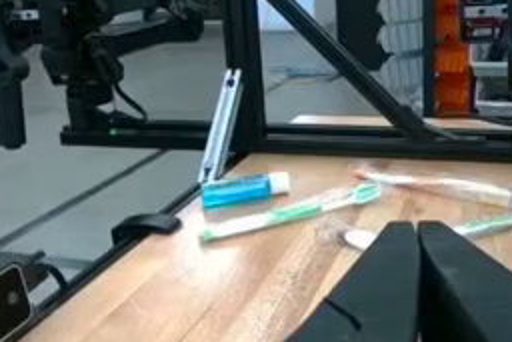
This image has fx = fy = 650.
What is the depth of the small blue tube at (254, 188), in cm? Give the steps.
True size ≈ 8.9 cm
Endpoints: (203, 197), (288, 183)
Size in pixels = √((288 - 203)² + (197 - 183)²) = 86 px
Distance from the camera = focal length × true size / size in pixels = 650 × 8.9 / 86 = 67.3 cm
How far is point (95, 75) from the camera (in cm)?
83.4
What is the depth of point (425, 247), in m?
0.093
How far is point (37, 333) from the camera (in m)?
0.444
